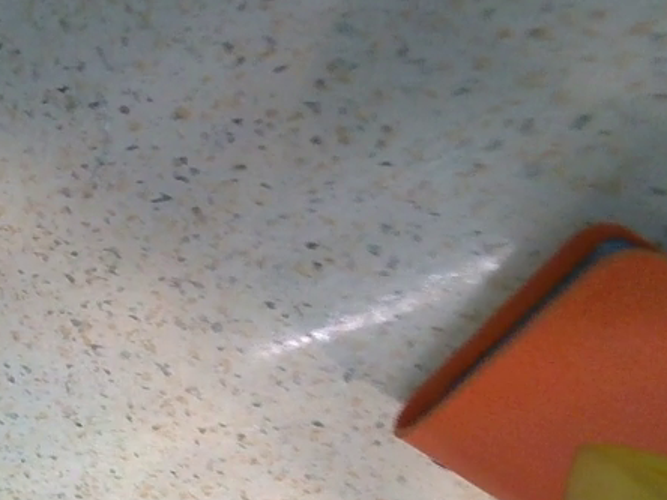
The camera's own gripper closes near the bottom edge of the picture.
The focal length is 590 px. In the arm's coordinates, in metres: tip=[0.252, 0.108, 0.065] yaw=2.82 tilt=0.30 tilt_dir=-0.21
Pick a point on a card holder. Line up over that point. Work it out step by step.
Card holder: at (561, 388)
Where the gripper would land: (339, 292)
Gap right in the image ≈ 0.049 m
Gap up in the image ≈ -0.007 m
Image right, in the arm's axes = (cos(yaw), sin(yaw)) = (cos(2.82), sin(2.82)) = (-0.949, 0.316)
Image up, in the arm's axes = (-sin(yaw), cos(yaw)) = (-0.316, -0.949)
Move = gap right * image right + gap up * image up = 0.049 * (-0.949, 0.316) + (-0.007) * (-0.316, -0.949) = (-0.044, 0.022) m
Goal = tip + move = (0.252, 0.108) + (-0.044, 0.022) = (0.208, 0.130) m
Length of the move = sqrt((-0.044)^2 + 0.022^2) = 0.049 m
Lined up before the move (within 0.02 m)? 0.049 >= 0.02, so no
